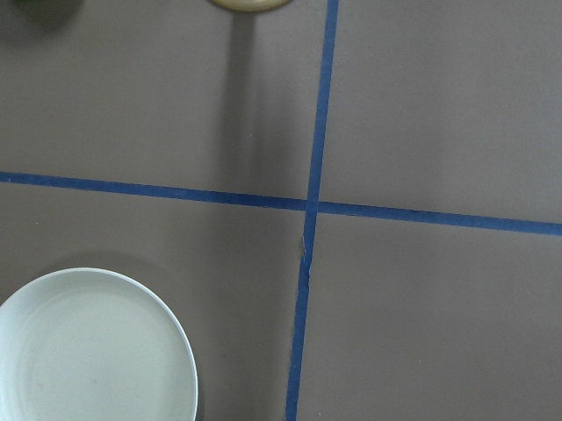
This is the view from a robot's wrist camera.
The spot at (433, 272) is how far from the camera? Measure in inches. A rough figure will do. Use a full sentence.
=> The distance between the lens and the spot at (433, 272) is 14in.
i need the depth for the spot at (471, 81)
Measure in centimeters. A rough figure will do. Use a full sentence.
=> The spot at (471, 81) sits 36cm from the camera.
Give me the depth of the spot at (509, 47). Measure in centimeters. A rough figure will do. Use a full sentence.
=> Relative to the camera, the spot at (509, 47) sits at a depth of 36cm.
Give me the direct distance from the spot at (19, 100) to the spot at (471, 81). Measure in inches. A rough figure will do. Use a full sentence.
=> distance from the spot at (19, 100) to the spot at (471, 81) is roughly 17in
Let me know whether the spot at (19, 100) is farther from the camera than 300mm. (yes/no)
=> Yes.
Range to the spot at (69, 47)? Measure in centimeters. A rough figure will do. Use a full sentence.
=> The depth of the spot at (69, 47) is 39cm.
